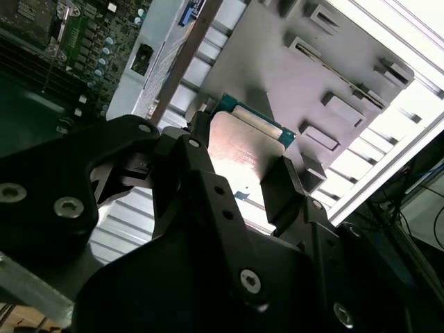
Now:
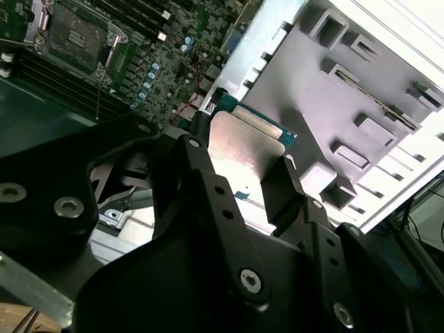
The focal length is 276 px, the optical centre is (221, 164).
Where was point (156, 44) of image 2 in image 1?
[107, 15]
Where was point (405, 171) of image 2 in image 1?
[378, 154]
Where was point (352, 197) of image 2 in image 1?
[322, 180]
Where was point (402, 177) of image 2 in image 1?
[375, 162]
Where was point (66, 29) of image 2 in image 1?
[14, 1]
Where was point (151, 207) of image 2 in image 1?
hidden
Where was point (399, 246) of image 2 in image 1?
[390, 241]
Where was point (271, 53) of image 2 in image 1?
[231, 28]
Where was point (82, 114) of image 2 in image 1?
[38, 92]
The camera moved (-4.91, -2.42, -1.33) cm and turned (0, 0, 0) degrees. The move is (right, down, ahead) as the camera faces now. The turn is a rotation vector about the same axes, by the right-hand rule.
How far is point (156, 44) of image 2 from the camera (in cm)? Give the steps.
Same point in image 1: (107, 15)
Lens distortion: small
Corrected for the turn = (107, 15) rotated by (0, 0, 0) degrees = (107, 15)
Shift in x = 107 - 156 = -49 px
Pixels from centre = 107 - 221 = -114 px
Depth = (focal length · move right - pixels from centre · move ahead) / shift = (276 · (-4.91) - (-114) · (-1.33)) / (-49) = (-1355.16 - 151.62) / (-49) = -1506.78 / (-49) = 30.8 cm
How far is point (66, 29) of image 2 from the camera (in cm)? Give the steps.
Same point in image 1: (14, 1)
Lens distortion: small
Corrected for the turn = (14, 1) rotated by (0, 0, 0) degrees = (14, 1)
Shift in x = 14 - 66 = -52 px
Pixels from centre = 14 - 221 = -207 px
Depth = (focal length · move right - pixels from centre · move ahead) / shift = (276 · (-4.91) - (-207) · (-1.33)) / (-52) = (-1355.16 - 275.31) / (-52) = -1630.47 / (-52) = 31.4 cm
